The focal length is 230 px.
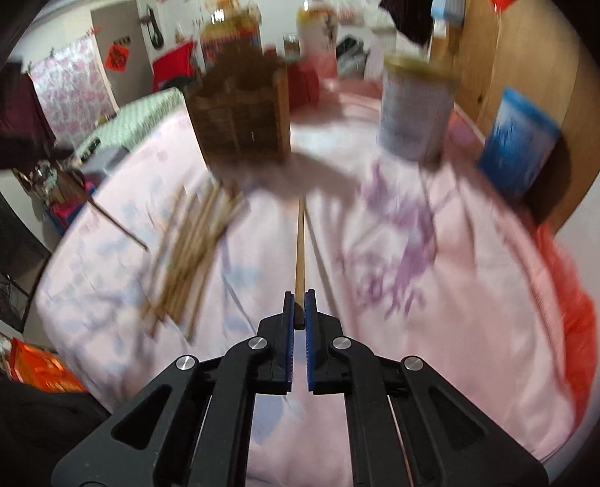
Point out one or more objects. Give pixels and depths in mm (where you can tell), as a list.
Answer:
- single chopstick (300, 242)
- wooden holder (240, 112): 278 mm

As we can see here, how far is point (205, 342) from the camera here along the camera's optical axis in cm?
19.5

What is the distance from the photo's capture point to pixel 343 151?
0.365 meters

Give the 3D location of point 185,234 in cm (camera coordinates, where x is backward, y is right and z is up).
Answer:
(-27.5, -15.1, 0.7)

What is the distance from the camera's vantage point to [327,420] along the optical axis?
0.482 feet

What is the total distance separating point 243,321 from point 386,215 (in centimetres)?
20.8

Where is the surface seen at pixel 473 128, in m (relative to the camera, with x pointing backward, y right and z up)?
(-0.463, 0.495, 0.319)

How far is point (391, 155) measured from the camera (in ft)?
1.174

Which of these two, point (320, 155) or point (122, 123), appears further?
point (122, 123)

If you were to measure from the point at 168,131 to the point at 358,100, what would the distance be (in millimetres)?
474

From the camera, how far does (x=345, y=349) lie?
0.227ft

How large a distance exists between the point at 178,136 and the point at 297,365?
0.534 meters

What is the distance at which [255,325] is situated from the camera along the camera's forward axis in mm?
205

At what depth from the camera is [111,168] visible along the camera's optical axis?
1.086m

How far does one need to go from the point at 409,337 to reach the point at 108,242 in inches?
16.86

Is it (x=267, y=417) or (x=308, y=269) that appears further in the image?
(x=308, y=269)

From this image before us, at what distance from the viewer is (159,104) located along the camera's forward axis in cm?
134.9

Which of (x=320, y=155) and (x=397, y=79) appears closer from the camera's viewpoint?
(x=397, y=79)
